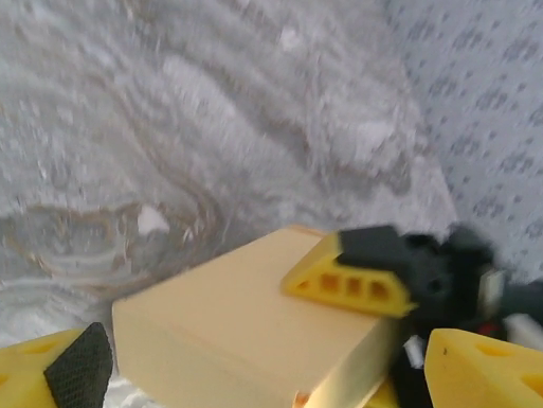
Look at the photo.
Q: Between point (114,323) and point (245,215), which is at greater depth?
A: My answer is point (245,215).
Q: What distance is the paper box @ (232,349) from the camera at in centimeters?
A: Looks like 16.4 cm.
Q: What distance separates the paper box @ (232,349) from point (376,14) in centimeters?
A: The distance is about 68.2 cm.
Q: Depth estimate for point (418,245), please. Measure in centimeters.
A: I'd estimate 22.2 cm.
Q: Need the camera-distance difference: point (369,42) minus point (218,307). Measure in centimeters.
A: Point (369,42) is farther by 44.0 cm.
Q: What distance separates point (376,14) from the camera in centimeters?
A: About 69.8 cm from the camera.
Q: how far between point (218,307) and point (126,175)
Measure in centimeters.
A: About 10.1 cm, straight-line.
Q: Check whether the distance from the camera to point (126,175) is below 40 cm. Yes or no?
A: yes
